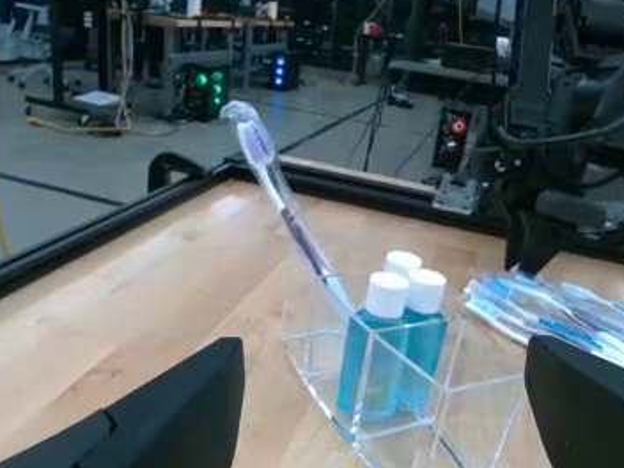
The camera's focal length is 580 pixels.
Is it the spot at pixel x=298, y=7 or the spot at pixel x=371, y=467 that's closer to the camera?
Answer: spot at pixel x=371, y=467
How far off is the spot at pixel x=339, y=447 from whoever took this picture (m)?
Answer: 0.32
As seen in the photo, which lies farther from the camera: the spot at pixel x=201, y=362 or the spot at pixel x=250, y=87?
Answer: spot at pixel x=250, y=87
Determine whether the spot at pixel x=367, y=80 is located at a distance greater than 6 m from the camera.
Answer: no
What's the as-the-crow-flies distance from the spot at pixel x=250, y=87 to the spot at pixel x=367, y=80 (m)?
Answer: 0.90
Find the depth of the spot at pixel x=139, y=85. (in m)
Answer: 4.16
